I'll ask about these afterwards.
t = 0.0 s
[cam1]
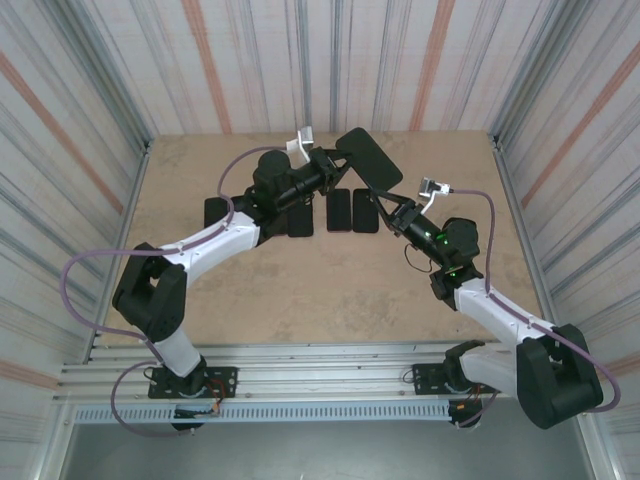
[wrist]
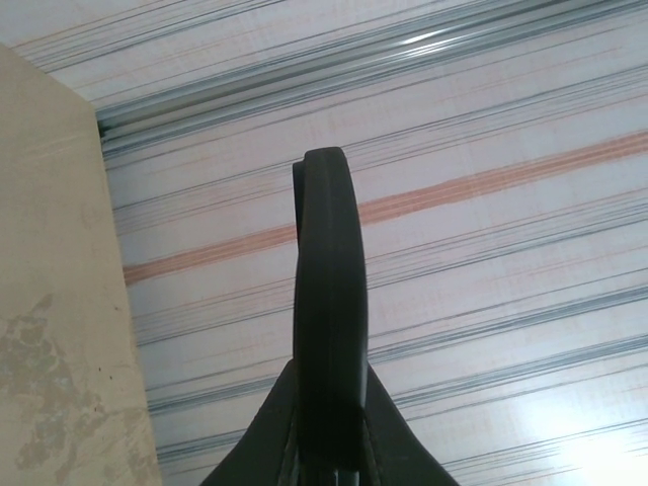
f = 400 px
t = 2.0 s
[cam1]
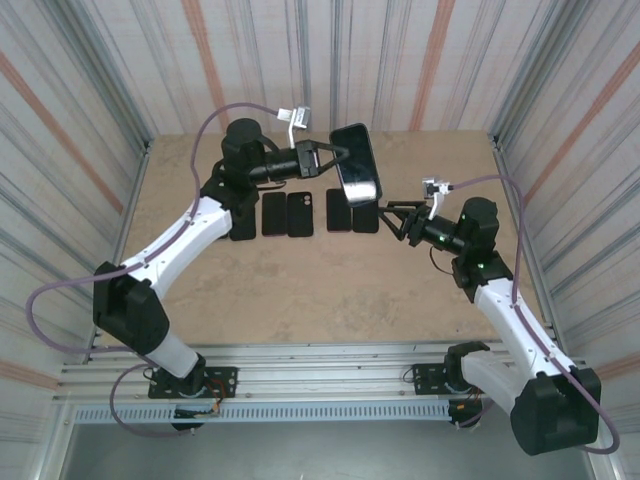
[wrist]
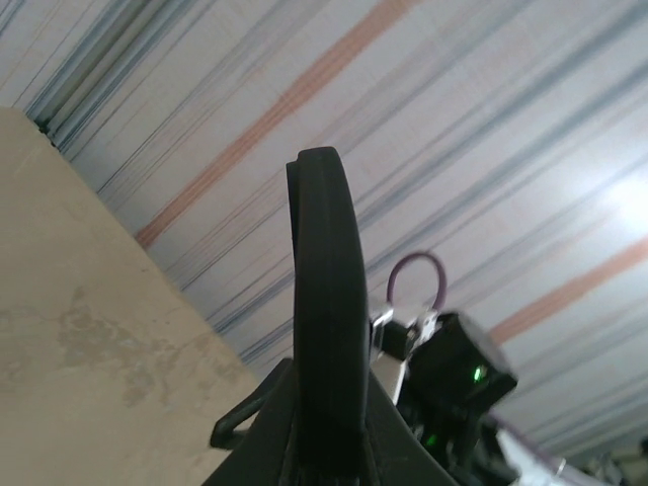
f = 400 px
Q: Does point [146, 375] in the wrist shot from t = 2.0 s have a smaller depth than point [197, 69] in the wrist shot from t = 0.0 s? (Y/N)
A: Y
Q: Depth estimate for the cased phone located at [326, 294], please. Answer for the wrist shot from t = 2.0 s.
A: 6.3 cm
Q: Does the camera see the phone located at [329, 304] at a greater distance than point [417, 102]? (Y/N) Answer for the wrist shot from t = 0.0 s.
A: N
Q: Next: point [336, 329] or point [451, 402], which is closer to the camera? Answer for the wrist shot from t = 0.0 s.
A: point [336, 329]
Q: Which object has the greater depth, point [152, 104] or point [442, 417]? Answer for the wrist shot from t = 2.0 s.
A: point [152, 104]
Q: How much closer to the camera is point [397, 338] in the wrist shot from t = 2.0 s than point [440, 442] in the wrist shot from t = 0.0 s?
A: 35.4 cm
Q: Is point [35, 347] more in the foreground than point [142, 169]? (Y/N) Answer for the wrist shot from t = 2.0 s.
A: Y
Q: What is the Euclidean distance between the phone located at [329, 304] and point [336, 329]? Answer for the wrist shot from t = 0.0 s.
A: 0.4 cm
